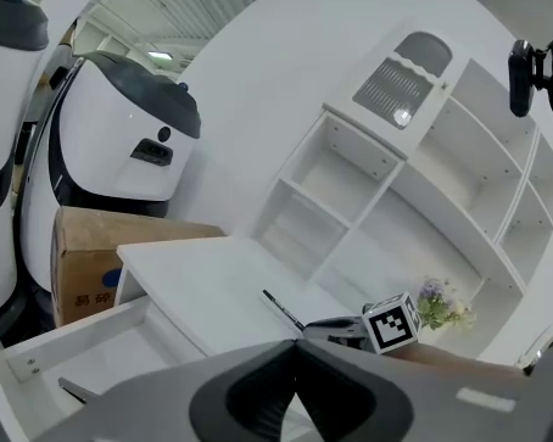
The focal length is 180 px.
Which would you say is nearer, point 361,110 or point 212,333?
point 212,333

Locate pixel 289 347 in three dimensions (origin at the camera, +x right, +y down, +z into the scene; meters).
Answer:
(0.006, 0.069, 0.085)

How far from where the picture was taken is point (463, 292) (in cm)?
54.3

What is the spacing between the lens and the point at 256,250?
0.613m

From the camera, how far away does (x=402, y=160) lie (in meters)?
0.458

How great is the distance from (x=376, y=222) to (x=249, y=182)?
0.601 m

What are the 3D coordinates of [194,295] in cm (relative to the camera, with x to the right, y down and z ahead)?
(-13.2, 11.4, 26.5)

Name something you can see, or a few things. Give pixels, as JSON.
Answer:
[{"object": "open drawer", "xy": [93, 357]}]

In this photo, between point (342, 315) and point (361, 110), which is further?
point (342, 315)

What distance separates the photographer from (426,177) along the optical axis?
43.5 centimetres

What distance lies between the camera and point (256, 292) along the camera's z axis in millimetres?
381

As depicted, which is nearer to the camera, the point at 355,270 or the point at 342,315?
the point at 342,315

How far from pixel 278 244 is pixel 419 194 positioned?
1.922ft

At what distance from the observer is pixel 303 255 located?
2.489 feet

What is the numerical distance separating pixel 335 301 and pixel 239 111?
40.46 inches

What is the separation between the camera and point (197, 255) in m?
0.377

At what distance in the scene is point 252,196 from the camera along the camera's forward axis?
0.872 meters

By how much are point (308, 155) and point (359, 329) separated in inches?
22.01
